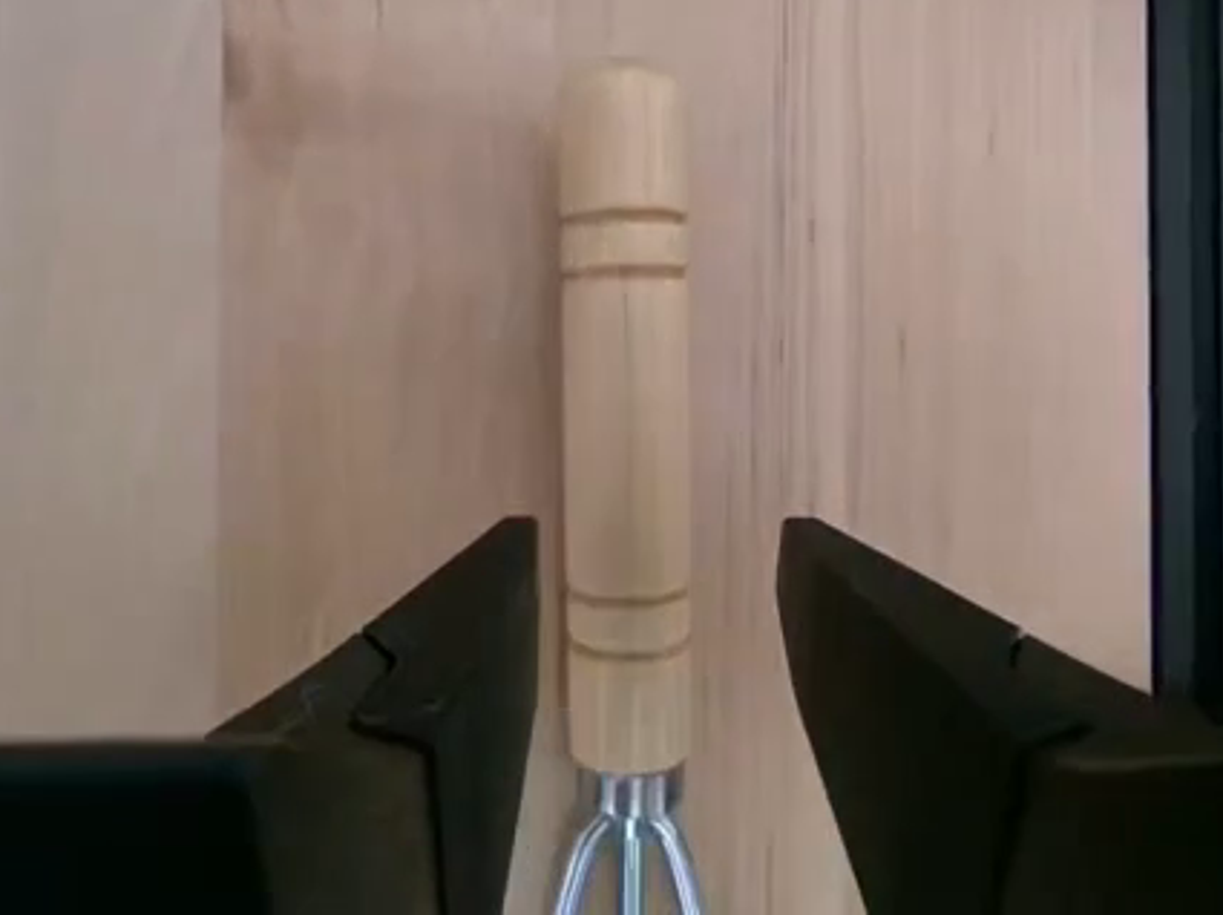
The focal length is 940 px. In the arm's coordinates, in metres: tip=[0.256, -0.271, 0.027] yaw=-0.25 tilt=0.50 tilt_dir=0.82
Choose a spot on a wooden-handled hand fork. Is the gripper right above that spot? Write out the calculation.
Wooden-handled hand fork: pixel (623, 312)
Where the gripper would land: (615, 555)
Error right in the image ≈ -0.001 m
Error up in the image ≈ 0.033 m
Image right, in the arm's axes = (cos(yaw), sin(yaw)) = (cos(-0.25), sin(-0.25)) = (0.969, -0.247)
Image up, in the arm's axes = (-sin(yaw), cos(yaw)) = (0.247, 0.969)
Move = error right · image right + error up · image up = -0.001 · (0.969, -0.247) + 0.033 · (0.247, 0.969) = (0.007, 0.032) m
New position = tip + move = (0.256, -0.271) + (0.007, 0.032) = (0.263, -0.239) m
Length of the move = √(0.007² + 0.032²) = 0.033 m
Lined up (within 0.02 m)? 0.033 ≥ 0.02, so no
